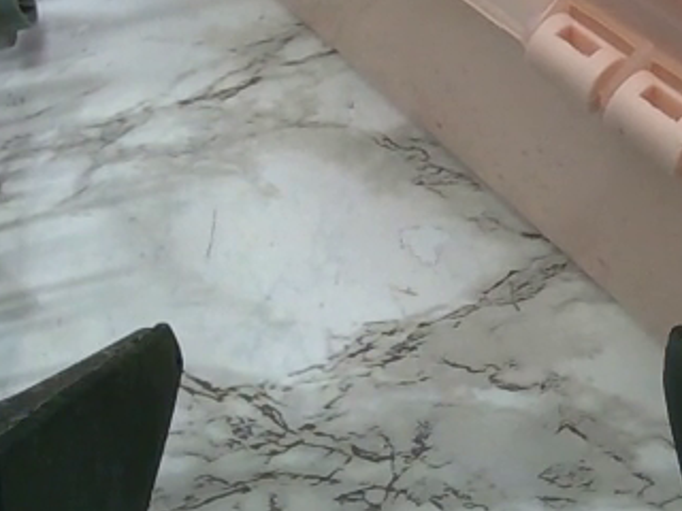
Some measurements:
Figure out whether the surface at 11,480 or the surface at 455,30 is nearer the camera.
Going with the surface at 11,480.
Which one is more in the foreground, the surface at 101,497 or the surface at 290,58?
The surface at 101,497 is the nearer one.
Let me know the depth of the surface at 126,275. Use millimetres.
Around 269 mm.
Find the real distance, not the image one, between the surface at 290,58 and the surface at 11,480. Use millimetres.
237 mm or so.
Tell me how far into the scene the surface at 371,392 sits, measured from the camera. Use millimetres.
234 mm, roughly.
